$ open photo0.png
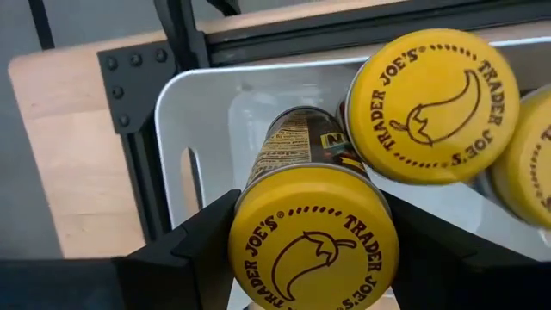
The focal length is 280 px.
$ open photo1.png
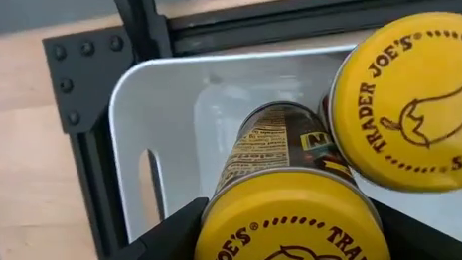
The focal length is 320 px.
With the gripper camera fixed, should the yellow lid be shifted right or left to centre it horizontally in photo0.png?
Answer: left
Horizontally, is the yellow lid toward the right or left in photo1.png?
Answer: right
